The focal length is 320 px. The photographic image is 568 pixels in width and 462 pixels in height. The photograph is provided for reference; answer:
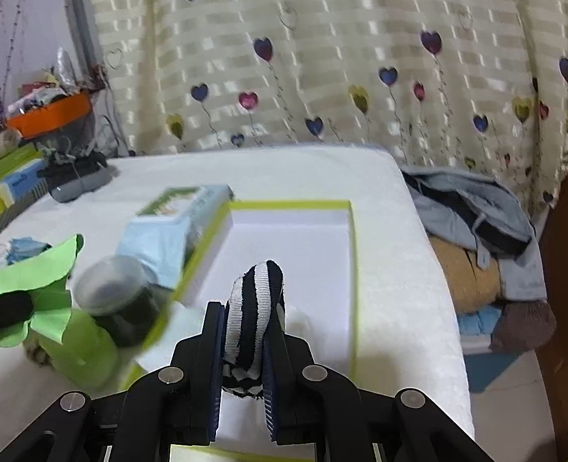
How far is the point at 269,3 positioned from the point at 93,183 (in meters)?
0.56

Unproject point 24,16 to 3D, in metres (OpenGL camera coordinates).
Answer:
(-0.879, 0.783, -0.651)

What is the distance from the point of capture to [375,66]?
0.66 m

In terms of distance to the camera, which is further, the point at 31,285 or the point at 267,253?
the point at 267,253

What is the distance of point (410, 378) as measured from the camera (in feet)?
0.69

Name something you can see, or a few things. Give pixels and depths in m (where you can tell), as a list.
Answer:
- green-rimmed white tray (349, 278)
- black-and-white striped sock (252, 314): 0.102 m

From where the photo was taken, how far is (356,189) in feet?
1.50

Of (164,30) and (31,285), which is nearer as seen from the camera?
(31,285)

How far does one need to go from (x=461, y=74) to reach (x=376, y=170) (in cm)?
44.3

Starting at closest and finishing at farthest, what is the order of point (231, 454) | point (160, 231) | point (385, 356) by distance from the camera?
point (231, 454) < point (385, 356) < point (160, 231)

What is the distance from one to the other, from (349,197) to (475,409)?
0.79 metres

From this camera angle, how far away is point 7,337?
0.11m

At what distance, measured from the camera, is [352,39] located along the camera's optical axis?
0.64 m

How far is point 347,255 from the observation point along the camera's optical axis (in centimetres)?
33.6

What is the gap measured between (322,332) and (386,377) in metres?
0.07

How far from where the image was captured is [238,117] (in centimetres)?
77.9

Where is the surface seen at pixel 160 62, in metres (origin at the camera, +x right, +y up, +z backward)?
(-0.301, 0.433, -0.689)

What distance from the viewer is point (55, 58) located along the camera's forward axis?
0.75m
